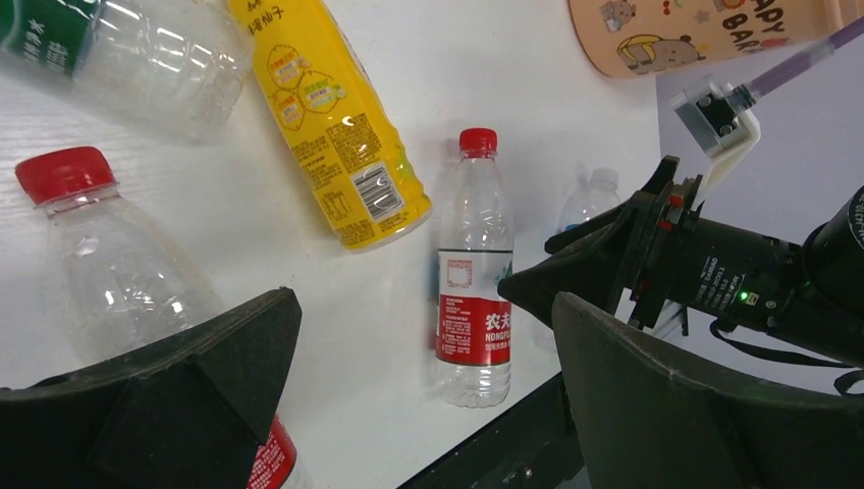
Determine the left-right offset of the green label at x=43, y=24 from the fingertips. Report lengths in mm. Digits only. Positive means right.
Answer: -152
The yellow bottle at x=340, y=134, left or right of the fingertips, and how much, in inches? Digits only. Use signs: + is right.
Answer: -2.1
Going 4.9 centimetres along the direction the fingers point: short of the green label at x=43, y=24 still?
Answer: Yes
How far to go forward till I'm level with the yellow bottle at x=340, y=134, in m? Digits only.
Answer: 0.129
